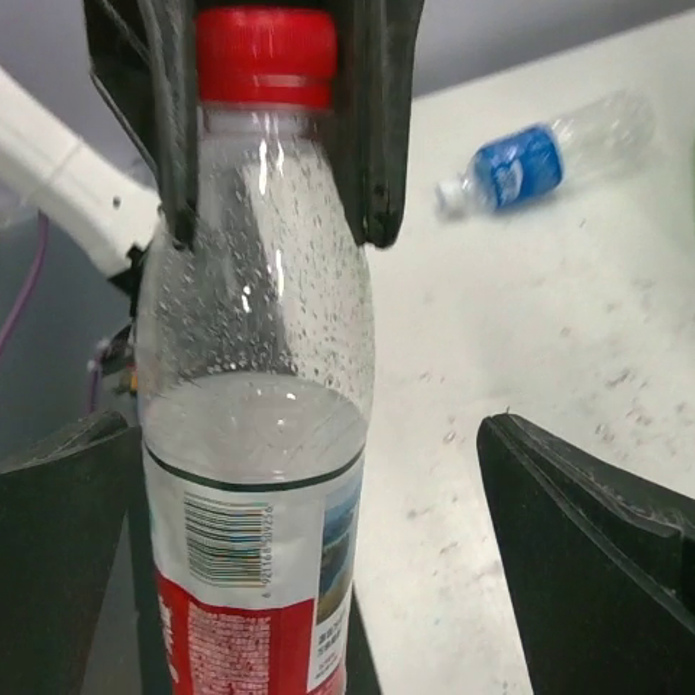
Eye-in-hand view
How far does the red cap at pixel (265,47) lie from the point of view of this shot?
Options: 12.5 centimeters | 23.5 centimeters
12.5 centimeters
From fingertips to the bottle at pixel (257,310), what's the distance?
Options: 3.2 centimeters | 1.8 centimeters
3.2 centimeters
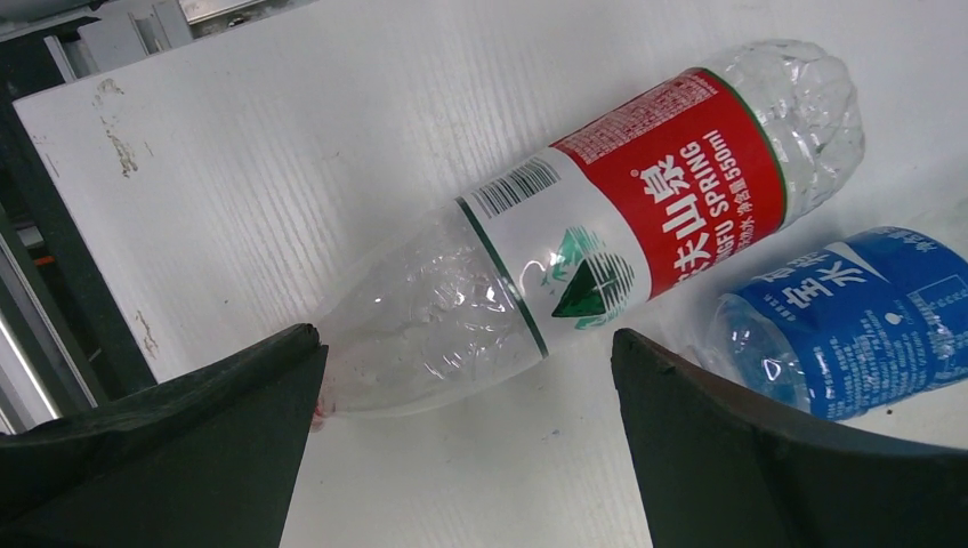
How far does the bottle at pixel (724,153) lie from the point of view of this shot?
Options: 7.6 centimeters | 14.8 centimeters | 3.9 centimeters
14.8 centimeters
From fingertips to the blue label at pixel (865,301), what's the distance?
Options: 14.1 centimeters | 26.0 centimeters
14.1 centimeters
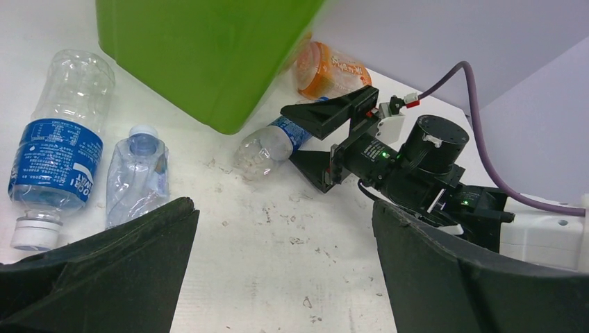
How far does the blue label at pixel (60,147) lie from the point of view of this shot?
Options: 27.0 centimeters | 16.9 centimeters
27.0 centimeters
